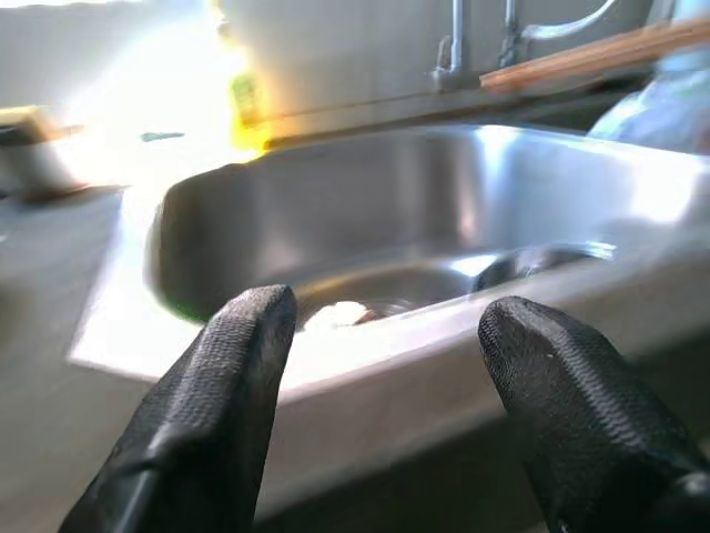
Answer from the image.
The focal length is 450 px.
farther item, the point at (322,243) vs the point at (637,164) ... point at (322,243)
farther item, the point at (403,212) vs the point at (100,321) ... point at (403,212)
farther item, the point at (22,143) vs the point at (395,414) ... point at (22,143)
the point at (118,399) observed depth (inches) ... 6.3
